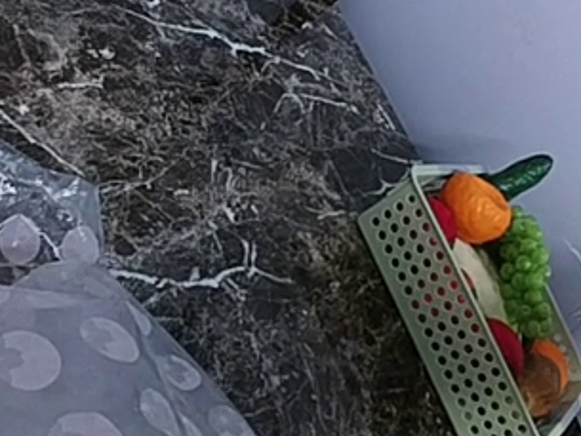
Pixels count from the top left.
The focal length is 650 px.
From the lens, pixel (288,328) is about 50.6 centimetres away.
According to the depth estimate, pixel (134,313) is 39.8 centimetres from the camera.
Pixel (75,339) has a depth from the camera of 35.3 centimetres.
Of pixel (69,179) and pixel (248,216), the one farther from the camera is pixel (248,216).
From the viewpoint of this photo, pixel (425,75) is 90.3 centimetres away.
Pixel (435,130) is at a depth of 90.4 centimetres.
